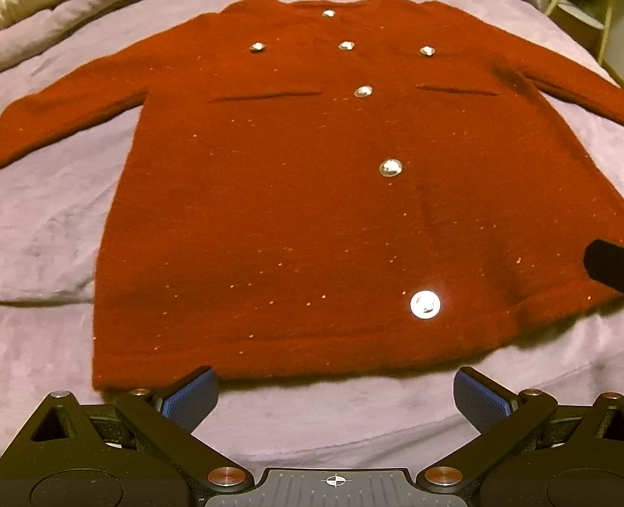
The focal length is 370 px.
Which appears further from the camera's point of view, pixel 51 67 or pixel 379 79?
pixel 51 67

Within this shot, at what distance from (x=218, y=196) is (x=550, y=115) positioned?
36.7 cm

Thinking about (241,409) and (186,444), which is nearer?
(186,444)

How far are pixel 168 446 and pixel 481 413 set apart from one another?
93mm

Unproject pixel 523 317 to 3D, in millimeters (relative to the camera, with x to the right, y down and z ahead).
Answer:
(153, 44, 232)

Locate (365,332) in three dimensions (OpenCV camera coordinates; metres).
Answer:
(0.033, 0.050, 0.227)

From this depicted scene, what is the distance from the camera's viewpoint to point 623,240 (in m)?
0.25

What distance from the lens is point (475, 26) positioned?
0.46 metres

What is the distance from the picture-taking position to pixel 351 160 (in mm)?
288

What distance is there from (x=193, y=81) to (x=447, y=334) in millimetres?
345

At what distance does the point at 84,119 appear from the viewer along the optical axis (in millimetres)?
351

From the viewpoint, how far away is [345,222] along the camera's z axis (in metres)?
0.26

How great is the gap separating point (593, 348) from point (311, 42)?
1.467 ft

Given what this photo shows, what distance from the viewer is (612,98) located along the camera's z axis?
1.308 feet

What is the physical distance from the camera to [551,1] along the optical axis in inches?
53.97

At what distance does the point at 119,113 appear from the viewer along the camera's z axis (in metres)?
0.36

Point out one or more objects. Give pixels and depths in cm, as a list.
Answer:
- purple bed cover (29, 231): 27.7 cm
- small red cardigan (333, 212): 26.4 cm
